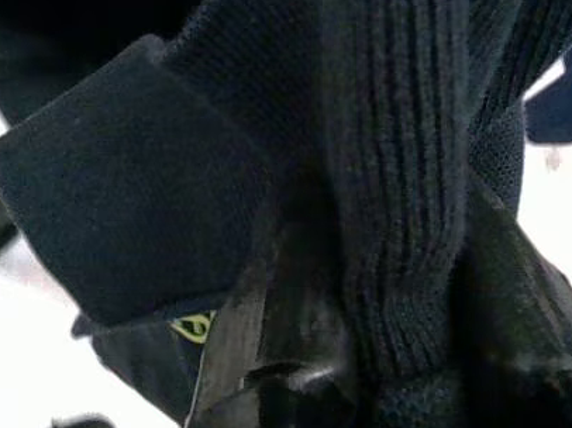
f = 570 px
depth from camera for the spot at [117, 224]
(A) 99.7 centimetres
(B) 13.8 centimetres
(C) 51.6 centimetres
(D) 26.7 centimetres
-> B
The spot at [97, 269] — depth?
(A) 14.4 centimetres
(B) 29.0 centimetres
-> A
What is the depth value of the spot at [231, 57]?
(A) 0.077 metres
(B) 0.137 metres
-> A
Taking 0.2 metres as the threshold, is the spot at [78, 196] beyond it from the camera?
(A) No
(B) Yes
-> A
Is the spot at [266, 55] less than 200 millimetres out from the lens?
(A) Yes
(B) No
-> A
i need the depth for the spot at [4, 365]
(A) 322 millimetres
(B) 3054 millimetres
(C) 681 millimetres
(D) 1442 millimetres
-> C
